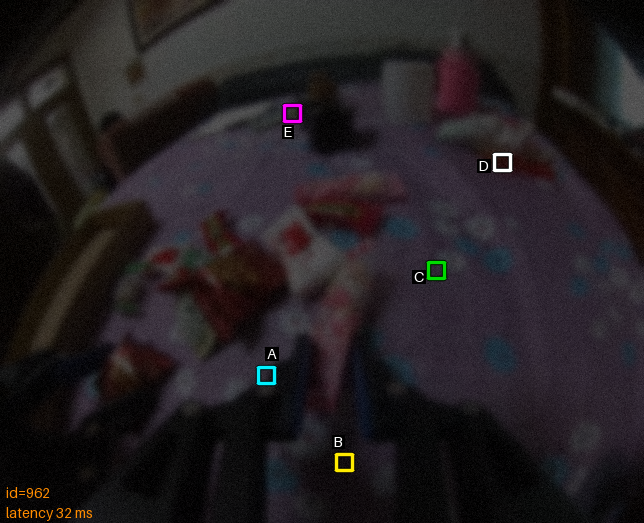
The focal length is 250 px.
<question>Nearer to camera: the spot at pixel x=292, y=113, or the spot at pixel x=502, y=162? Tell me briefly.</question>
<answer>The spot at pixel x=502, y=162.</answer>
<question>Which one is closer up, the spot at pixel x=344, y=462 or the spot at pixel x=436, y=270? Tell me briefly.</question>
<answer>The spot at pixel x=344, y=462 is closer.</answer>
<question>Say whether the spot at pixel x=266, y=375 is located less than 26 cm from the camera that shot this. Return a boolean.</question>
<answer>true</answer>
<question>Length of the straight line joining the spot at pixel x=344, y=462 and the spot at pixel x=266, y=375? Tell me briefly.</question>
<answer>approx 6 cm</answer>
